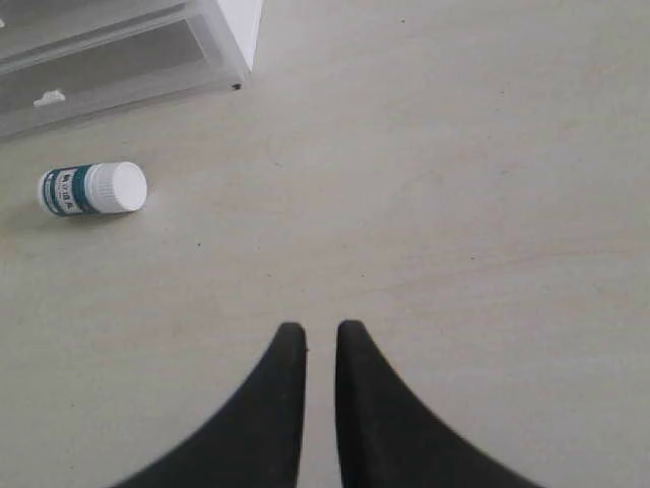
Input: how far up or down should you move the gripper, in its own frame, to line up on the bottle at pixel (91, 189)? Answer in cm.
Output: Move the gripper 3.0 centimetres down.
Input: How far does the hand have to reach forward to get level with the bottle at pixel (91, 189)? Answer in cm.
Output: Approximately 24.0 centimetres.
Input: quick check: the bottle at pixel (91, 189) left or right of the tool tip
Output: My answer: left.
